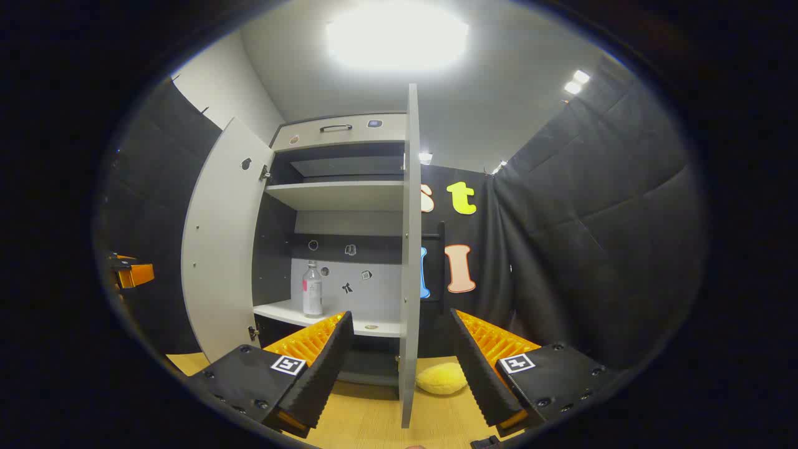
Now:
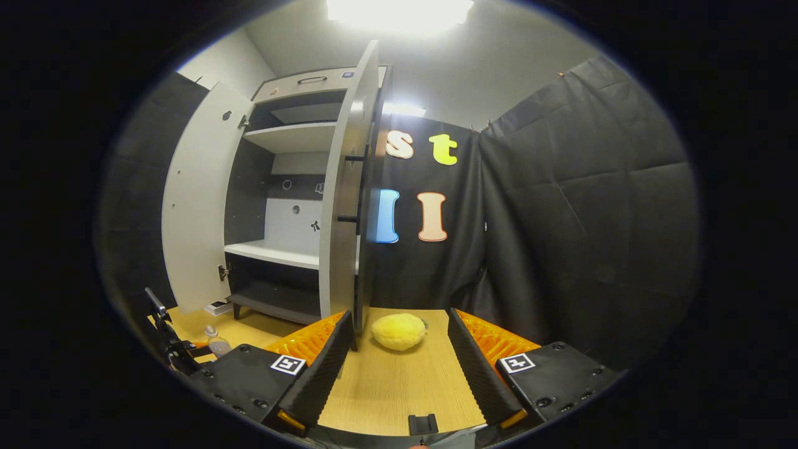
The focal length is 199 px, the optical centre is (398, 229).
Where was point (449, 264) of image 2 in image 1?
[479, 310]
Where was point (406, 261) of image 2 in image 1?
[438, 314]
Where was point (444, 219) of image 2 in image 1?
[471, 269]
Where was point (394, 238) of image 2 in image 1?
[426, 294]
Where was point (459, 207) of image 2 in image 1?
[484, 256]
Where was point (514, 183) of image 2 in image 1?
[536, 225]
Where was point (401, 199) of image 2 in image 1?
[428, 255]
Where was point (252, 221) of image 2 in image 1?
[278, 281]
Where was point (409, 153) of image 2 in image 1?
[430, 206]
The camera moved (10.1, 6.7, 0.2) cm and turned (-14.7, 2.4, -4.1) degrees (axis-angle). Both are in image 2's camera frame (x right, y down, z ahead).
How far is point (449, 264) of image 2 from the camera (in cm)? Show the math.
Same point in image 1: (479, 310)
Lens distortion: too large to triangulate
Estimated depth: about 109.4 cm
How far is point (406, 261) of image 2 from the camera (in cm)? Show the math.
Same point in image 1: (438, 314)
Lens distortion: too large to triangulate
Estimated depth: about 106.0 cm
